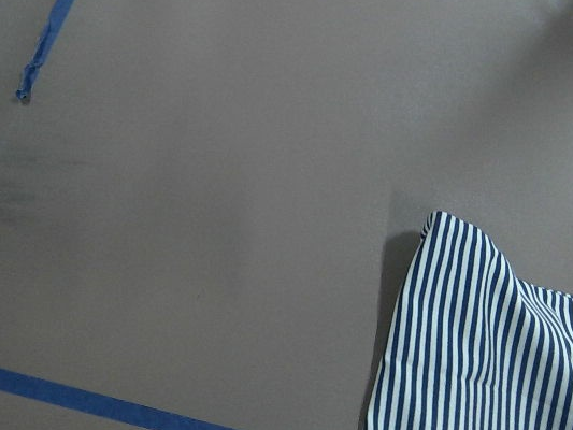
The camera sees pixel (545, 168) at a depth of 352 millimetres.
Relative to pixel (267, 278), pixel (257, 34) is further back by 46 millimetres.
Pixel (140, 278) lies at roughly 272 millimetres from the camera.
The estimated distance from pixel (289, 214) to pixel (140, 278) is 94 millimetres.
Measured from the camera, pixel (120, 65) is 305 millimetres away.
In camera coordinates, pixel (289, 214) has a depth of 301 millimetres.
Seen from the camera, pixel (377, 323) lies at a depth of 294 millimetres.
